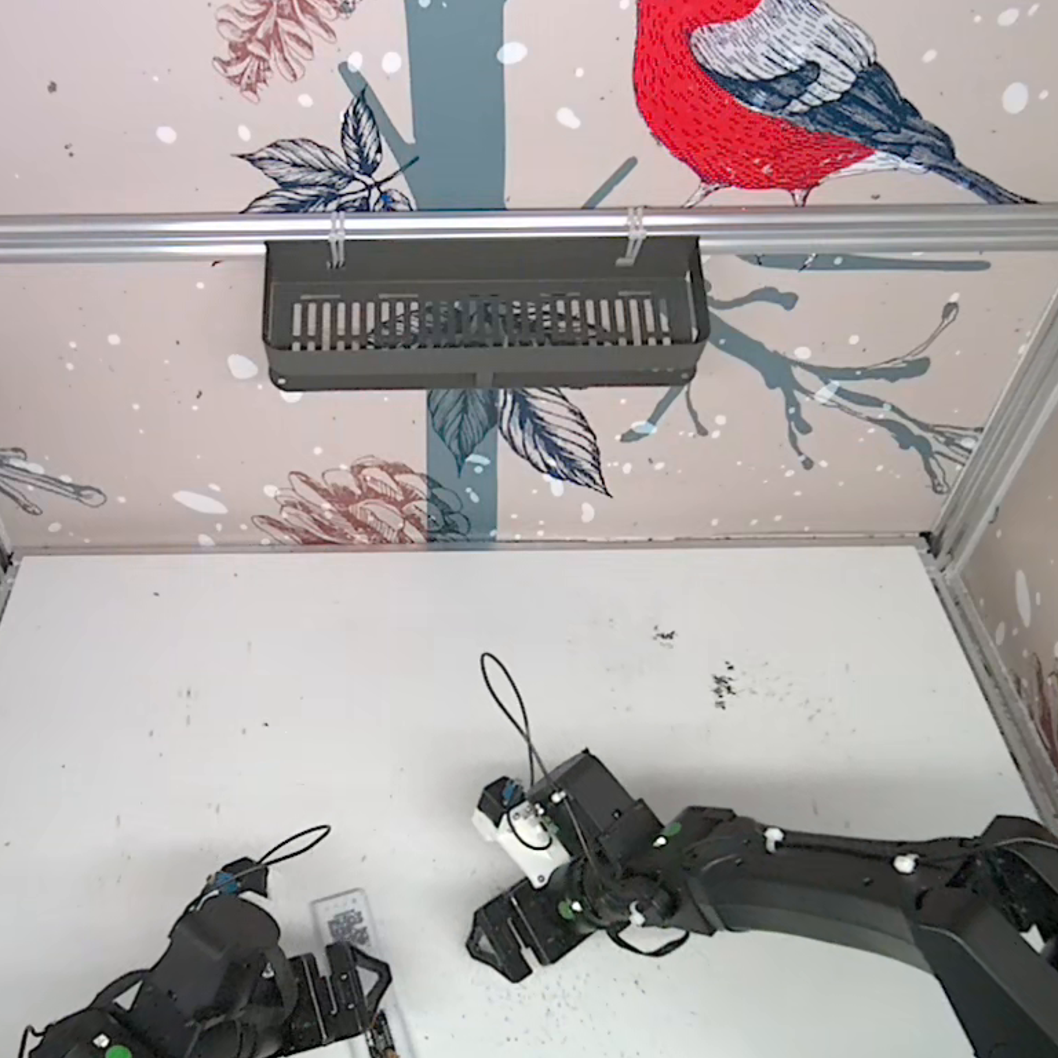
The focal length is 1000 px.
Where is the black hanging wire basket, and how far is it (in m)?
(335, 312), 0.979 m
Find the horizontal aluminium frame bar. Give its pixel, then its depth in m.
(1010, 233), 0.959 m
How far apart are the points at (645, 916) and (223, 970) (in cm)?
28.1
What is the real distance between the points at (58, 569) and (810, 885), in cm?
100.3
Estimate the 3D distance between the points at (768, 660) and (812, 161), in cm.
50.8
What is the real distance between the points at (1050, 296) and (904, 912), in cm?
81.0
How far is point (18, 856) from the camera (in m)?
0.99
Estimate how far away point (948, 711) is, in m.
1.10
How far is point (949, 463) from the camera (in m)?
1.20
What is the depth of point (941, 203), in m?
0.96
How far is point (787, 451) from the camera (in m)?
1.20
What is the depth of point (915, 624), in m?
1.17
